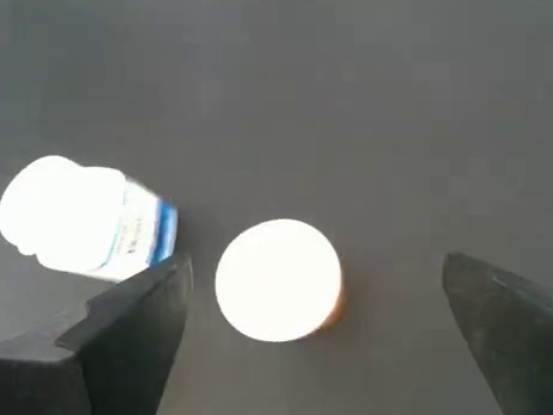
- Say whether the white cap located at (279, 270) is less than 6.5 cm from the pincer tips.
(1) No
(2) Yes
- (2) Yes
